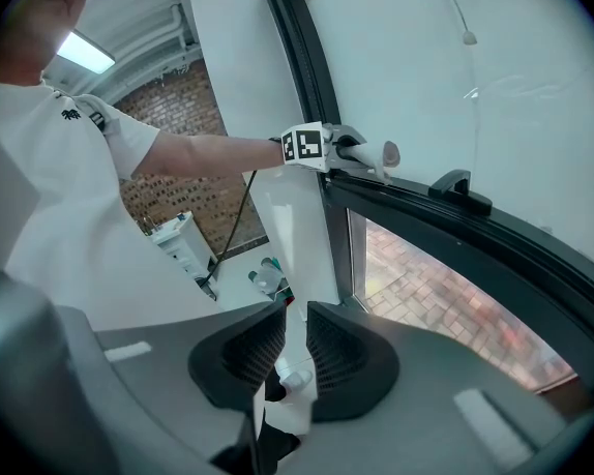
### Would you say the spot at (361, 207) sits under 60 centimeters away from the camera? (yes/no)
Yes.

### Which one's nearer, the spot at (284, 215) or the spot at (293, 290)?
That's the spot at (284, 215).

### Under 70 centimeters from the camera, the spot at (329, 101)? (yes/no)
Yes.

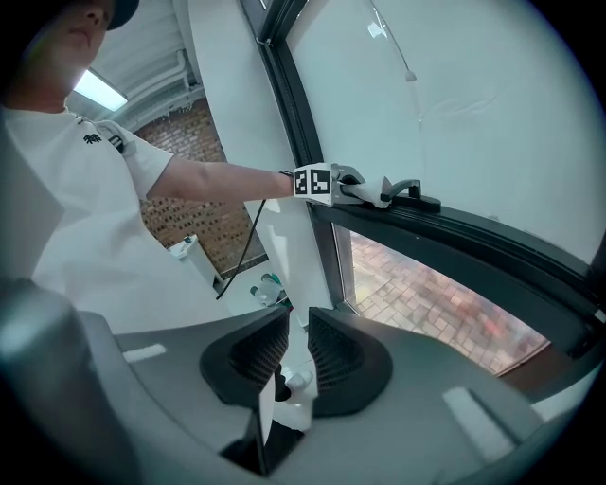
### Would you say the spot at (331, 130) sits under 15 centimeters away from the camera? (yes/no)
No.

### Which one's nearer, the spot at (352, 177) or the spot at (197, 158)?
That's the spot at (352, 177).

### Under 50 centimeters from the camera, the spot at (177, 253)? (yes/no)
No.

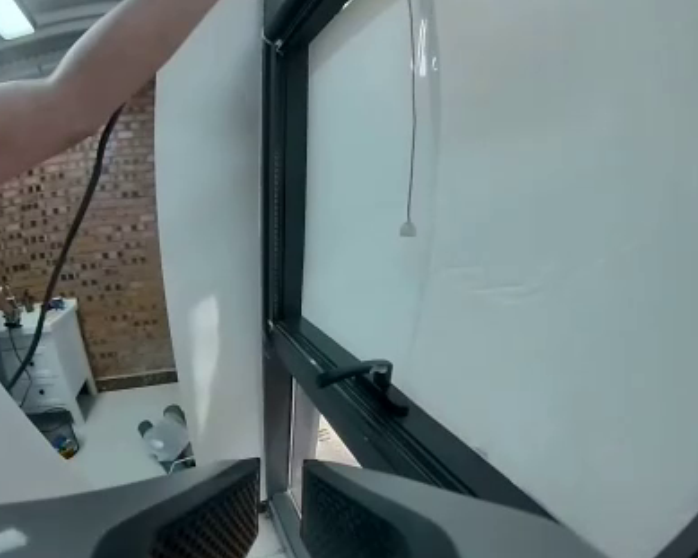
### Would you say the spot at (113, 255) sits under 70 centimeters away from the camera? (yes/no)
No.

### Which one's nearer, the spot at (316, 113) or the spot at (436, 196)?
That's the spot at (436, 196).

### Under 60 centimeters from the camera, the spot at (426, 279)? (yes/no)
Yes.

